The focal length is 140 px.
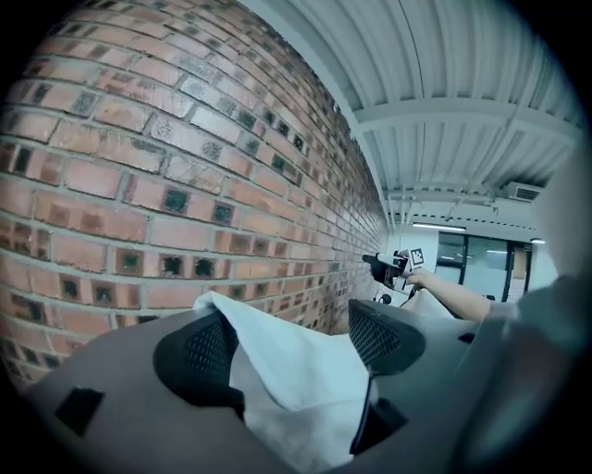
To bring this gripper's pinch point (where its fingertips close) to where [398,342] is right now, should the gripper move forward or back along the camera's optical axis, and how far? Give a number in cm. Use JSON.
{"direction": "back", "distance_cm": 6.7}

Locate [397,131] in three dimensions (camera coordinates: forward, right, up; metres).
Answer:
(1.061, 1.070, 1.080)

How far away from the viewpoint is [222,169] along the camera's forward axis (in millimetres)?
264

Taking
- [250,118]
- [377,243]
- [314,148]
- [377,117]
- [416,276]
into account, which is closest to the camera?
[250,118]

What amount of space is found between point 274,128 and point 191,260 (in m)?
0.402

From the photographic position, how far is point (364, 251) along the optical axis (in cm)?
130.4

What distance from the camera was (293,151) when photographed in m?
0.414

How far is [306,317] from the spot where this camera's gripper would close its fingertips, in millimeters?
575

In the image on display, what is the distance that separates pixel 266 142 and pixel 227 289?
15.40 inches

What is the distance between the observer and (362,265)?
50.14 inches

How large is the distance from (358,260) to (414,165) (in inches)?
63.89

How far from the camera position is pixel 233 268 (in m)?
0.310

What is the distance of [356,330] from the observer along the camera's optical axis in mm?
75

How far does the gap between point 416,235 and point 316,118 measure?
4.104m

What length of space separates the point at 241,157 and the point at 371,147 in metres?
1.794

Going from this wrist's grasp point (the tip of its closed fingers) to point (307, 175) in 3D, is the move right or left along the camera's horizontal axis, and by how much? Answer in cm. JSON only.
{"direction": "right", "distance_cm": 4.0}

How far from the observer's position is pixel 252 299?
35.9cm

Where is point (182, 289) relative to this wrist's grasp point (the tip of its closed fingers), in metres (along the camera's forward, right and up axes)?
(0.115, -0.229, -0.053)

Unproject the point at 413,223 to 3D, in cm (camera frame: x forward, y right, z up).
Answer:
(268.5, 279.0, 28.1)

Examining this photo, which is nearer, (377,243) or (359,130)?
(359,130)

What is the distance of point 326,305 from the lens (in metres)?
0.743

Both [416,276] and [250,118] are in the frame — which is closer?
[250,118]

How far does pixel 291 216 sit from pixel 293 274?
7.97 inches

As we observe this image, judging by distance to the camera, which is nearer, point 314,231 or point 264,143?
point 264,143

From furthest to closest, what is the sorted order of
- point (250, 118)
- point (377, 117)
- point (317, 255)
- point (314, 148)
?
1. point (377, 117)
2. point (317, 255)
3. point (314, 148)
4. point (250, 118)

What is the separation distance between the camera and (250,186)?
32.0cm

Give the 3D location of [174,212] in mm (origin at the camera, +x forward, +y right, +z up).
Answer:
(207, -217, 42)
